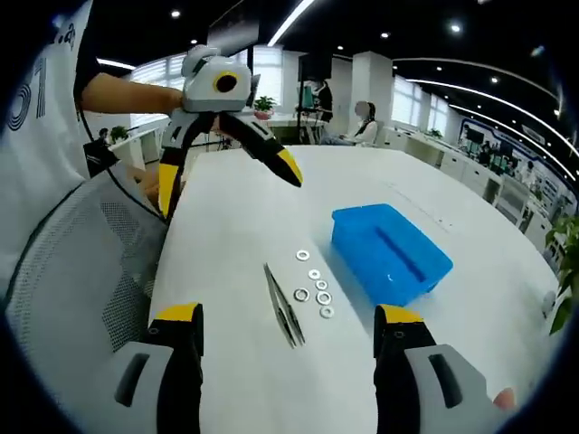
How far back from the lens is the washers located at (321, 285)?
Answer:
0.23 meters
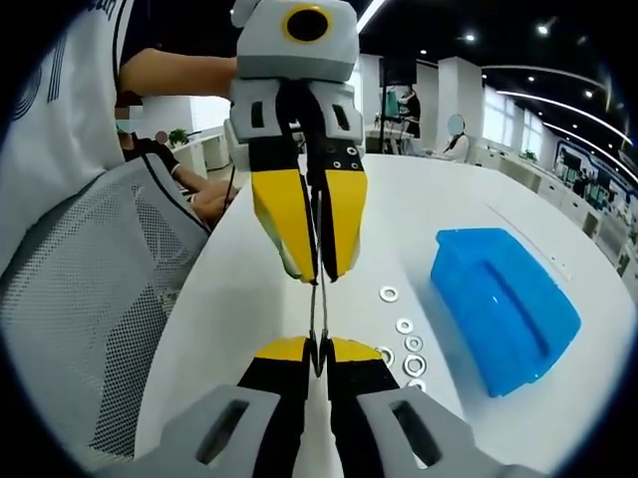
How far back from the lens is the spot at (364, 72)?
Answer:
3.18 meters
